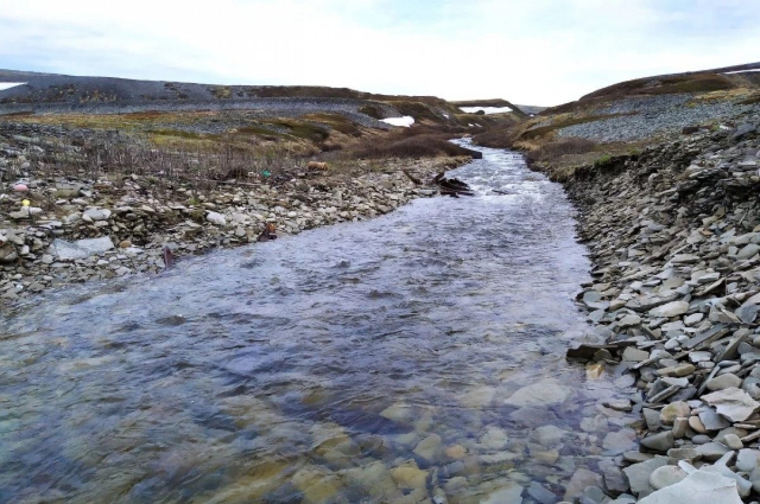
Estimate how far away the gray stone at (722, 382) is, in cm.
430.5
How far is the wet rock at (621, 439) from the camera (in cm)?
424.2
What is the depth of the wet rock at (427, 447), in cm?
432.4
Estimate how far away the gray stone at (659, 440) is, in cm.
400.8
